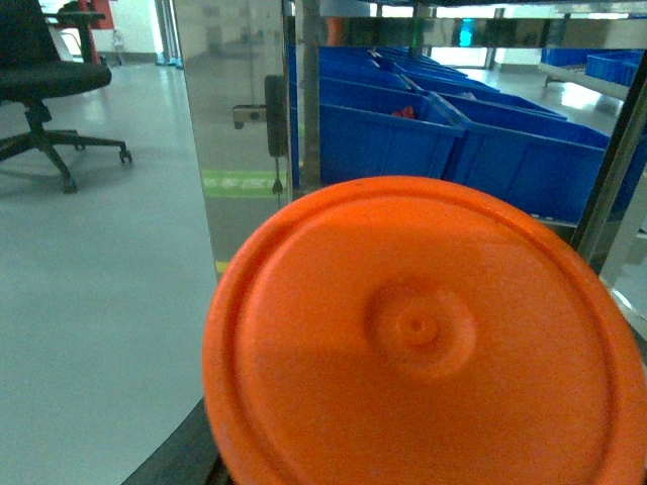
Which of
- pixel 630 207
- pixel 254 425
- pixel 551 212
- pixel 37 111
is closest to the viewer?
pixel 254 425

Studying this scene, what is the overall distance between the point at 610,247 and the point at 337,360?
86.4cm

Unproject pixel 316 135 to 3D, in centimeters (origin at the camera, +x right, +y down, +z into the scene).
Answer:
(-2.5, -20.7, 73.0)

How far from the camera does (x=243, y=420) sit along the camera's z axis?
0.215 feet

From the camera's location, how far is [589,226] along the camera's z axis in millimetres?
809

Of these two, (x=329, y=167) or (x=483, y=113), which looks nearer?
(x=329, y=167)

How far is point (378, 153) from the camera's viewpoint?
824mm

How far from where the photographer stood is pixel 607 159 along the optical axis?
0.762 meters

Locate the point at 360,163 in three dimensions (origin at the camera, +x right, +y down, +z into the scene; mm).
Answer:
(60, -181, 837)

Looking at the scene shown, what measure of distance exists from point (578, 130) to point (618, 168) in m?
0.469

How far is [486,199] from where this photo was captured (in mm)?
76

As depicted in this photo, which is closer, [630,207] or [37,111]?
[630,207]

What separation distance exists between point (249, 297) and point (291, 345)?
12 millimetres

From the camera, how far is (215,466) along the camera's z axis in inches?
2.69

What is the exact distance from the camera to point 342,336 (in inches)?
2.89

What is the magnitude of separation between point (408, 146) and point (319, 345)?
0.795 meters

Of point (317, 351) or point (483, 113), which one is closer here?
point (317, 351)

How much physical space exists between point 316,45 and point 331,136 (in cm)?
16.7

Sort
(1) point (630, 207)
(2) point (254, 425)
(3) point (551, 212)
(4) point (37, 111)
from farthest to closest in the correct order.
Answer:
(4) point (37, 111), (3) point (551, 212), (1) point (630, 207), (2) point (254, 425)

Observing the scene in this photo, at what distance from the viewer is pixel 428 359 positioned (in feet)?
0.238

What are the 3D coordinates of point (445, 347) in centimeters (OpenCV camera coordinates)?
(2.1, 1.7, 7.3)

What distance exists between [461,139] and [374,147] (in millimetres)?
184

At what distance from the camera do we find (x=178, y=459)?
0.068m
